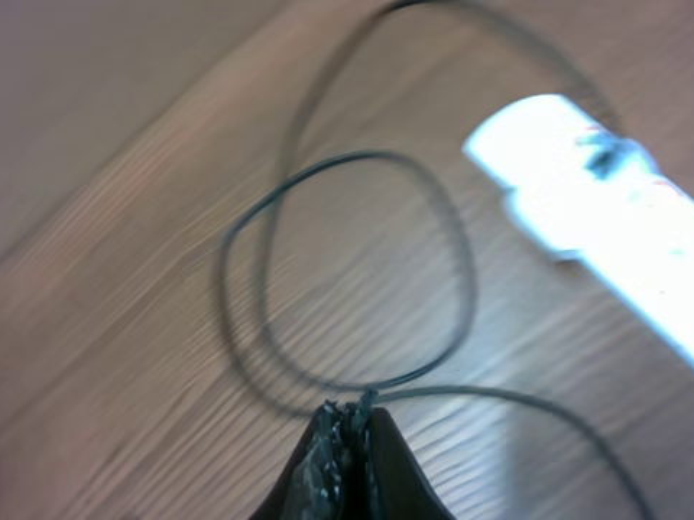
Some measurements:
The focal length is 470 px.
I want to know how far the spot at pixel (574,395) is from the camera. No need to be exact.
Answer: 27 cm
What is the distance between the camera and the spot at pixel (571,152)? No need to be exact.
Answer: 26 cm
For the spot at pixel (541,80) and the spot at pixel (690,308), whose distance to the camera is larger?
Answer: the spot at pixel (541,80)
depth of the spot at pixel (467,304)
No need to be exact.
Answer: 31 cm
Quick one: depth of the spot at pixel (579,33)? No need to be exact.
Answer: 33 cm
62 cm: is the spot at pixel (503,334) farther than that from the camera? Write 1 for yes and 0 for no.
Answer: 0
